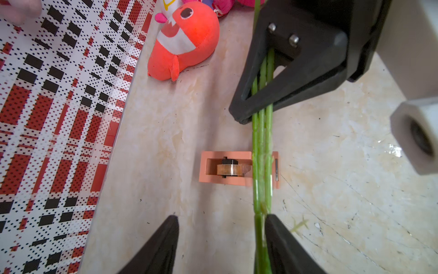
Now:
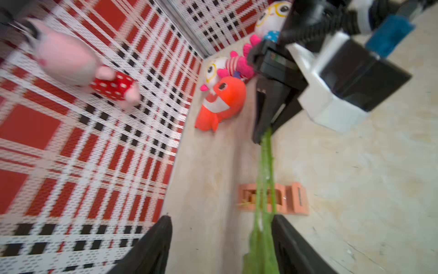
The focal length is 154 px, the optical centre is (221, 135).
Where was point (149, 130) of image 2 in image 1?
[77, 71]
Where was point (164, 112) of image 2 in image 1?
[102, 48]
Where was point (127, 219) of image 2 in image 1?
[49, 191]
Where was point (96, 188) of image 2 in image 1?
out of view
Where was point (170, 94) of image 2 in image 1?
[112, 22]
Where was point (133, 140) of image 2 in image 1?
[47, 83]
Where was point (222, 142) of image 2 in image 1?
[184, 97]
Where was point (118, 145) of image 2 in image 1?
[17, 86]
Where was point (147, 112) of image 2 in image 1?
[71, 42]
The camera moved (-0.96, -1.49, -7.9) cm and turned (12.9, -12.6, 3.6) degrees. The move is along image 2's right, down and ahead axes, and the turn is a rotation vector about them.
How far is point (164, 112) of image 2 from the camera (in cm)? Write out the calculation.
In image 1: (102, 48)
Lens distortion: small, but non-square pixels can throw off triangulation
Depth by eye ≈ 59.2 cm
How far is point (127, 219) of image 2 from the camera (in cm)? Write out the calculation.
In image 1: (49, 191)
Lens distortion: small, but non-square pixels can throw off triangulation
Depth by eye ≈ 44.3 cm
